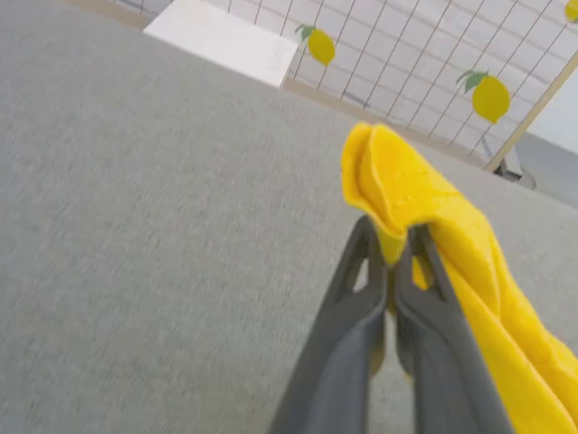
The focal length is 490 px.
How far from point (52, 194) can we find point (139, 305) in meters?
0.08

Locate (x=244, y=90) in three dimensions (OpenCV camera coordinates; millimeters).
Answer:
(-35, -103, 408)

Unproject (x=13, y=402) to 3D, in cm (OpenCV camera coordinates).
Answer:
(-11.0, 7.5, 21.8)

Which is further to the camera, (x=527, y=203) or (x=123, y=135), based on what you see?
(x=527, y=203)

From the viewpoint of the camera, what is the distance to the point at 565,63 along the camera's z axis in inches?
31.58

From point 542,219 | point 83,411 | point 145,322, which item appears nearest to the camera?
point 83,411

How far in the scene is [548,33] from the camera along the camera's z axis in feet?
2.53

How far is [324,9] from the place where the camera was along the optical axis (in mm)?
842

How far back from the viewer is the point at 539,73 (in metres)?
0.83

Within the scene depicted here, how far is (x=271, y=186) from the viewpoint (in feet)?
1.09

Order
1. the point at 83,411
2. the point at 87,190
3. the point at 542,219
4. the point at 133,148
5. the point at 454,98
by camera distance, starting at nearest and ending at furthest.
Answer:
the point at 83,411
the point at 87,190
the point at 133,148
the point at 542,219
the point at 454,98

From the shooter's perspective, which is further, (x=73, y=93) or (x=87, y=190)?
(x=73, y=93)

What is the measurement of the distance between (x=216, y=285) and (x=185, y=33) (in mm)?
652

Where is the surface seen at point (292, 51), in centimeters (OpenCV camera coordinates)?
(0.7, -29.7, 87.9)

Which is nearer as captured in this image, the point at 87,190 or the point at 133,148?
the point at 87,190

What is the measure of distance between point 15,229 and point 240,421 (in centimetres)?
14.7

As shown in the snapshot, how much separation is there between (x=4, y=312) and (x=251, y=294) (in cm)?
11.1

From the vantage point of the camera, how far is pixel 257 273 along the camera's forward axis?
0.28 meters

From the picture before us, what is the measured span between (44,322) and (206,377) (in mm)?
76

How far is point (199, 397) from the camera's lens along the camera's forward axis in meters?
0.24

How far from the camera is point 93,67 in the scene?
0.37m

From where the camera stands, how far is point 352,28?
0.85 meters

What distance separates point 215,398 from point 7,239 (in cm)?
12.9
